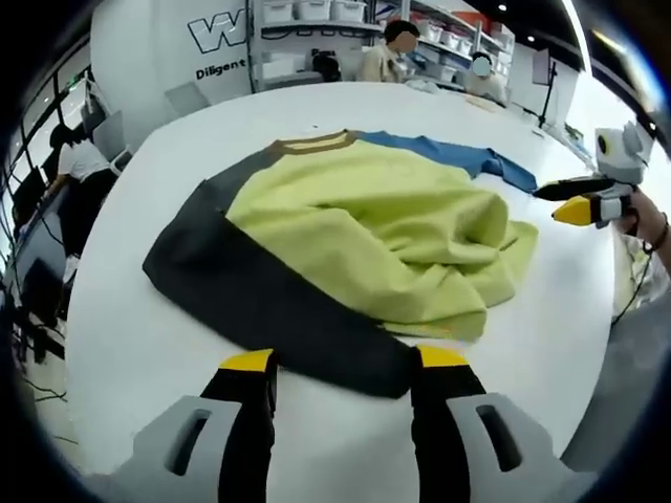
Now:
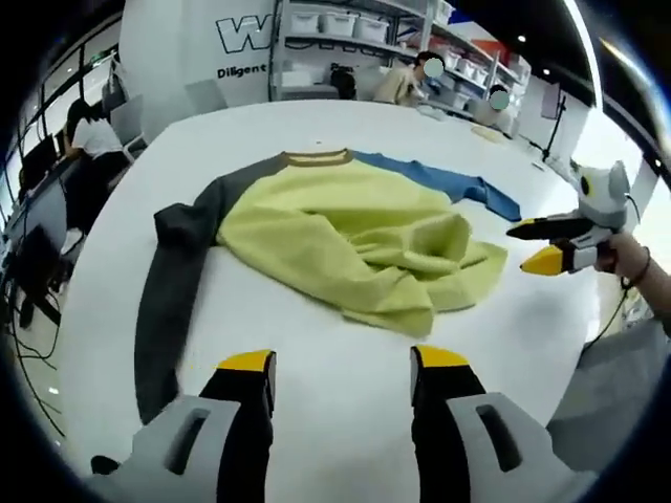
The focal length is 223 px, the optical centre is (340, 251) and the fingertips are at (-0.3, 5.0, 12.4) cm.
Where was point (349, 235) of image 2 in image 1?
[375, 230]
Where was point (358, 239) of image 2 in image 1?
[386, 234]
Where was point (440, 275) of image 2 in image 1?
[483, 265]
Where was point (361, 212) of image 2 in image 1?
[380, 200]
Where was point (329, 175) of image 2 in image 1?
[334, 161]
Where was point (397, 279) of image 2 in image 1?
[442, 278]
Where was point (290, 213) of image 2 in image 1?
[299, 210]
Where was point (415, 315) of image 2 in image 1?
[467, 319]
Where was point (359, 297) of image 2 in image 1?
[401, 305]
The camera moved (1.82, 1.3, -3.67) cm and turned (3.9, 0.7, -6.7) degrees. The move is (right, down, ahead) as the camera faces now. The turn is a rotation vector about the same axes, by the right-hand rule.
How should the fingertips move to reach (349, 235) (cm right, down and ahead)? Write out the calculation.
In image 1: (375, 230)
Lens distortion: small
Corrected for the turn = (375, 230) rotated by (-3.9, -0.7, 6.7) degrees = (373, 249)
Disparity in x = 373 − 349 = 24 px
Pixels from centre = 373 − 340 = 33 px
Depth = (focal length × move right − pixels from centre × move ahead) ÷ disparity = (223 × 1.82 − 33 × (-3.67)) ÷ 24 = (405.86 − (-121.11)) ÷ 24 = 526.97 ÷ 24 = 22.0 cm
Right of the camera = (x − centre x) × depth ÷ focal length = (349 − 340) × 22.0 ÷ 223 = 0.9 cm
Down from the camera = (y − centre y) × depth ÷ focal length = (235 − 251) × 22.0 ÷ 223 = -1.6 cm
From the fingertips = (right, down, depth) − fingertips = (0.9, -1.6, 22.0) − (-0.3, 5.0, 12.4) = (1.2, -6.6, 9.6) cm
Between the fingers? no
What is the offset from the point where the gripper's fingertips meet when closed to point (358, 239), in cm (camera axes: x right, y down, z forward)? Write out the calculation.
In image 1: (386, 234)
Lens distortion: small
Corrected for the turn = (386, 234) rotated by (-3.9, -0.7, 6.7) degrees = (384, 254)
Disparity in x = 384 − 358 = 26 px
Pixels from centre = 384 − 340 = 44 px
Depth = (focal length × move right − pixels from centre × move ahead) ÷ disparity = (223 × 1.82 − 44 × (-3.67)) ÷ 26 = (405.86 − (-161.48)) ÷ 26 = 567.34 ÷ 26 = 21.8 cm
Right of the camera = (x − centre x) × depth ÷ focal length = (358 − 340) × 21.8 ÷ 223 = 1.8 cm
Down from the camera = (y − centre y) × depth ÷ focal length = (239 − 251) × 21.8 ÷ 223 = -1.2 cm
From the fingertips = (right, down, depth) − fingertips = (1.8, -1.2, 21.8) − (-0.3, 5.0, 12.4) = (2.1, -6.2, 9.4) cm
Between the fingers? no
